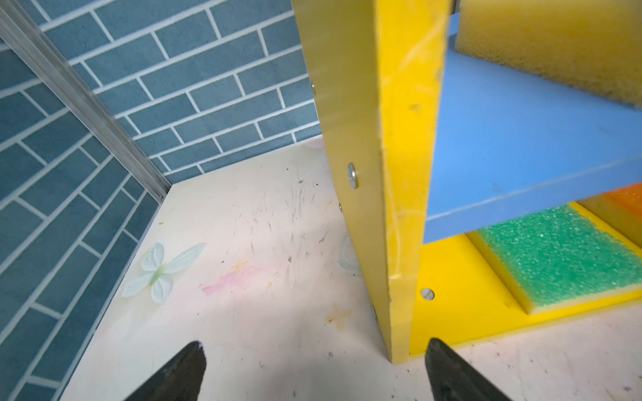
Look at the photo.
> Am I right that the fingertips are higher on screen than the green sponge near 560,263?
No.
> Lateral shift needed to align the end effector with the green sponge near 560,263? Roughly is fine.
Just about 17 centimetres right.
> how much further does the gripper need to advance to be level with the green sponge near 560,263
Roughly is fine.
Still 6 centimetres.
